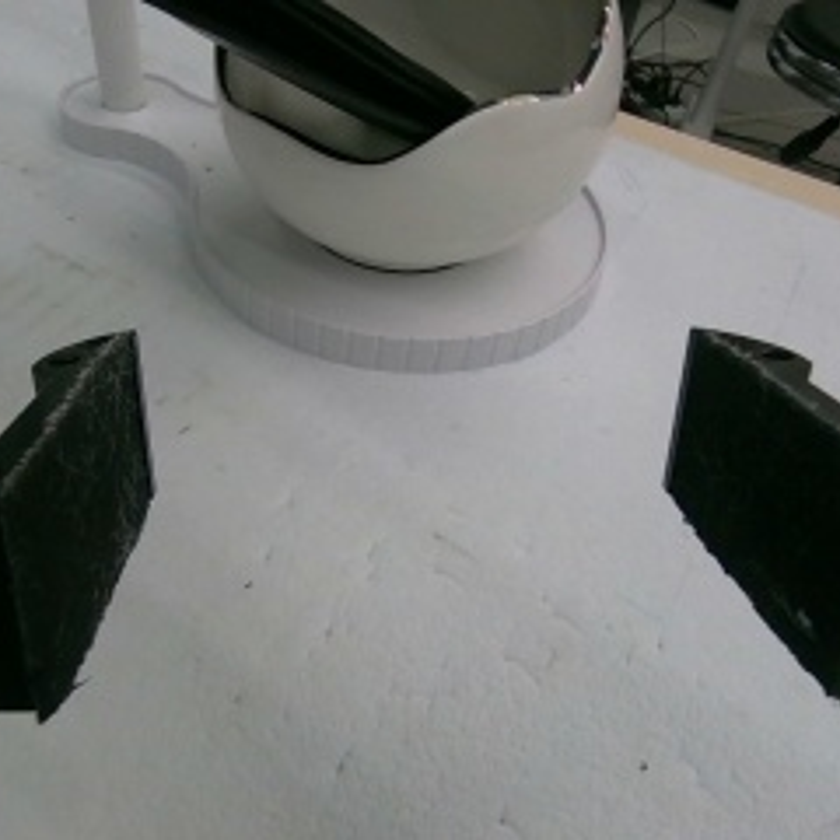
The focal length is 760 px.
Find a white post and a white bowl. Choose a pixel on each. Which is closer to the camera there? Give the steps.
White post: pixel (124, 82), depth ≈ 33.7 cm
White bowl: pixel (414, 208), depth ≈ 22.7 cm
Comparison: 22.7 < 33.7
Answer: white bowl
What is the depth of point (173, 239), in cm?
30.2
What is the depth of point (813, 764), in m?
0.180
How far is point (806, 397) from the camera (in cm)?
8.8
